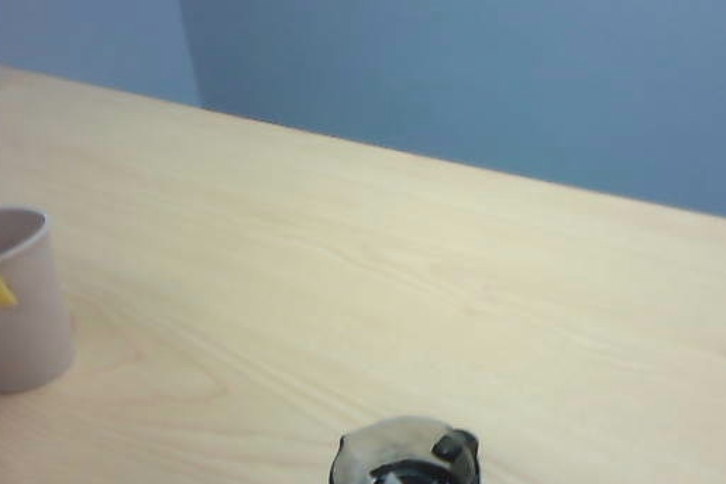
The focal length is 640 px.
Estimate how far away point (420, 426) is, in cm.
29.0
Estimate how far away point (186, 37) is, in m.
2.164
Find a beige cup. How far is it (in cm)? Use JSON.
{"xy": [27, 346], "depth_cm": 37.0}
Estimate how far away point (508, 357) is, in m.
0.405
